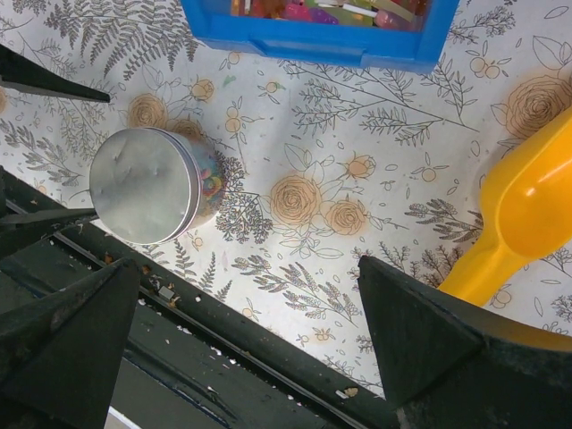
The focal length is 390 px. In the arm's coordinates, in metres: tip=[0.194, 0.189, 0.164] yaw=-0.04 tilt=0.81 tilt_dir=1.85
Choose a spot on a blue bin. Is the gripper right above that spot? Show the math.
Blue bin: pixel (341, 45)
Spot straight below the gripper: (314, 219)
Offset right in the image ~ 0.024 m
Offset up in the image ~ 0.112 m
Image right, in the arm's axes = (cos(yaw), sin(yaw)) = (cos(-0.04), sin(-0.04)) = (0.999, -0.040)
Image up, in the arm's axes = (-sin(yaw), cos(yaw)) = (0.040, 0.999)
Move = offset right * image right + offset up * image up = 0.024 * (0.999, -0.040) + 0.112 * (0.040, 0.999) = (0.028, 0.111) m
New position = tip + move = (0.194, 0.189) + (0.028, 0.111) = (0.222, 0.300) m
Distance to move = sqrt(0.028**2 + 0.111**2) = 0.114 m
Lined up (within 0.02 m)? 0.114 >= 0.02, so no
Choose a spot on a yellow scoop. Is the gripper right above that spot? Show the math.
Yellow scoop: pixel (557, 179)
Spot straight below the gripper: (314, 219)
Offset right in the image ~ 0.150 m
Offset up in the image ~ 0.032 m
Image right, in the arm's axes = (cos(yaw), sin(yaw)) = (cos(-0.04), sin(-0.04)) = (0.999, -0.040)
Image up, in the arm's axes = (-sin(yaw), cos(yaw)) = (0.040, 0.999)
Move = offset right * image right + offset up * image up = 0.150 * (0.999, -0.040) + 0.032 * (0.040, 0.999) = (0.151, 0.026) m
New position = tip + move = (0.194, 0.189) + (0.151, 0.026) = (0.345, 0.215) m
Distance to move = sqrt(0.151**2 + 0.026**2) = 0.153 m
Lined up (within 0.02 m)? 0.153 >= 0.02, so no
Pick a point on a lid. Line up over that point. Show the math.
Lid: pixel (144, 176)
Spot straight below the gripper: (314, 219)
Offset right in the image ~ -0.106 m
Offset up in the image ~ 0.035 m
Image right, in the arm's axes = (cos(yaw), sin(yaw)) = (cos(-0.04), sin(-0.04)) = (0.999, -0.040)
Image up, in the arm's axes = (-sin(yaw), cos(yaw)) = (0.040, 0.999)
Move = offset right * image right + offset up * image up = -0.106 * (0.999, -0.040) + 0.035 * (0.040, 0.999) = (-0.104, 0.039) m
New position = tip + move = (0.194, 0.189) + (-0.104, 0.039) = (0.090, 0.228) m
Distance to move = sqrt((-0.104)**2 + 0.039**2) = 0.111 m
Already lined up (within 0.02 m)? 0.111 >= 0.02, so no
